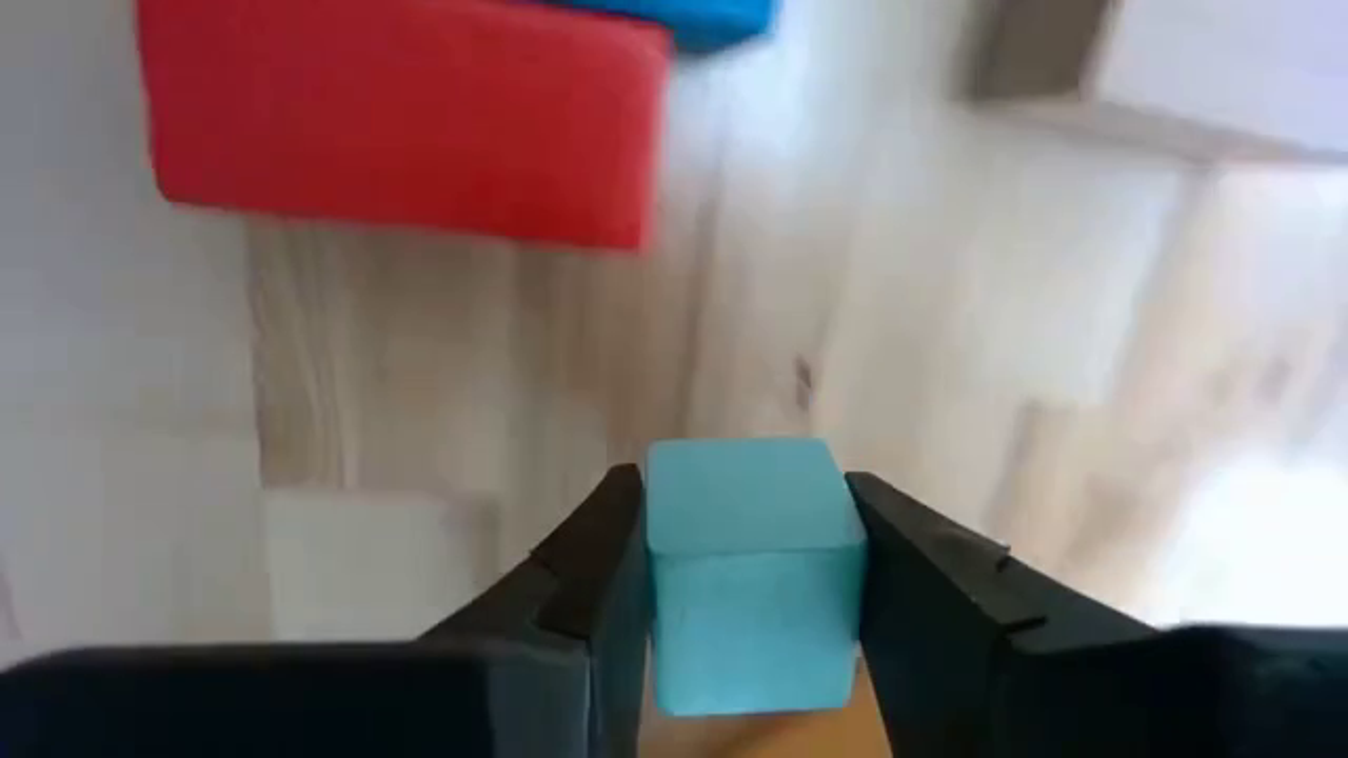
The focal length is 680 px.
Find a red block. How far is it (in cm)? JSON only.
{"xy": [401, 110], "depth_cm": 8.3}
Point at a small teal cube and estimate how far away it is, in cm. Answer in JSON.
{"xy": [750, 552], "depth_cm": 8.5}
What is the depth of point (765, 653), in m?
0.091
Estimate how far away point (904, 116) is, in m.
0.124
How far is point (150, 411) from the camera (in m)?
0.117
